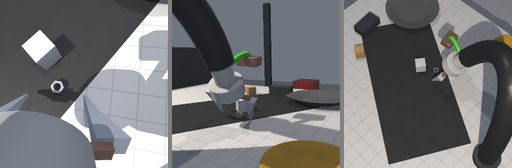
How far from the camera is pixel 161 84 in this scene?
145 mm

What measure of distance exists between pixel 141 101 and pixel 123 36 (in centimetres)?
11.4

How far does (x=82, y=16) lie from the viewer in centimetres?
15.8

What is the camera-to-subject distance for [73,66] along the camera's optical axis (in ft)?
0.479

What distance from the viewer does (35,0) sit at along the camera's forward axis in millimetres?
163

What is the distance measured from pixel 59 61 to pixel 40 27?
0.082m

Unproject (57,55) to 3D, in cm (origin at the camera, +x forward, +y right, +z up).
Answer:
(13.4, -4.6, 4.8)

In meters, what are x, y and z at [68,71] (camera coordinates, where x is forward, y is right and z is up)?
(0.145, -0.029, 0.022)

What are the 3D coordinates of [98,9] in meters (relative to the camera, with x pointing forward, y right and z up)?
(0.160, 0.026, 0.141)

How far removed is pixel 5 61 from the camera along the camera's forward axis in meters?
0.146

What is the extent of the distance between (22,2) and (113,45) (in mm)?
209

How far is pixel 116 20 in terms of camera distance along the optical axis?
15.7 cm

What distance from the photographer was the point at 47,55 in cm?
11.6

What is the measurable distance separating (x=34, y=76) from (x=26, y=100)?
0.150ft

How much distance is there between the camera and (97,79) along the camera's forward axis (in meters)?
0.145

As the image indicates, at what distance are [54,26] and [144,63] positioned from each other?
17.5cm

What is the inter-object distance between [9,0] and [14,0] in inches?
0.44

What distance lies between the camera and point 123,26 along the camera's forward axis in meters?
0.156
